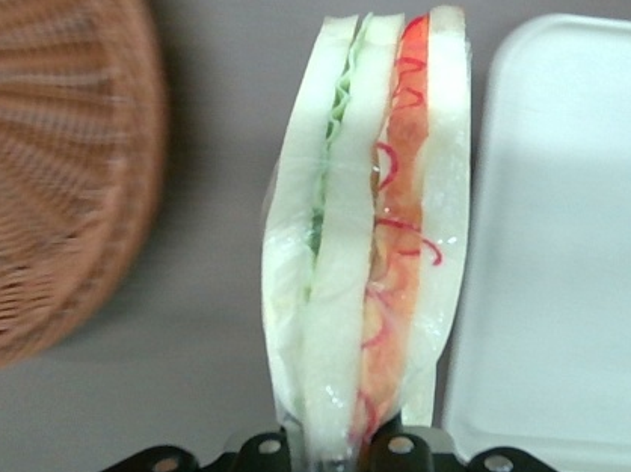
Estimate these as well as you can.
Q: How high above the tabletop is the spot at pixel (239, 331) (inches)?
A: 0.0 inches
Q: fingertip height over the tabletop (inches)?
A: 6.7 inches
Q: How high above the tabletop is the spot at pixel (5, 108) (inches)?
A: 0.6 inches
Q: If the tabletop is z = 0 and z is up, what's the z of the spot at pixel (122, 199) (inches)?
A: 2.4 inches
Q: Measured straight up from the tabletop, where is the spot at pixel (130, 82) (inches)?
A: 2.4 inches
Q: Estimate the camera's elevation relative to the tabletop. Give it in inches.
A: 12.3 inches
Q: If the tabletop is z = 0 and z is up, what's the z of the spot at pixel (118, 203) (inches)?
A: 2.3 inches
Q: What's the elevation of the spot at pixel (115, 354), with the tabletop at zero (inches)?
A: 0.0 inches
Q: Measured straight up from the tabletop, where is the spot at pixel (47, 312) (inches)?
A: 2.1 inches
